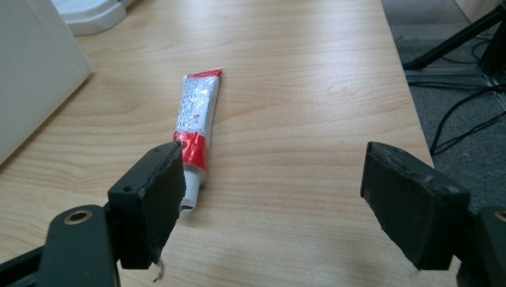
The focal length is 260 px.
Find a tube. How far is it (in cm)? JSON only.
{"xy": [197, 120], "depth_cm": 16.2}
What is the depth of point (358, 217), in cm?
12.2
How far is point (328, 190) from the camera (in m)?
0.133
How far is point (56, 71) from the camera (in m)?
0.212
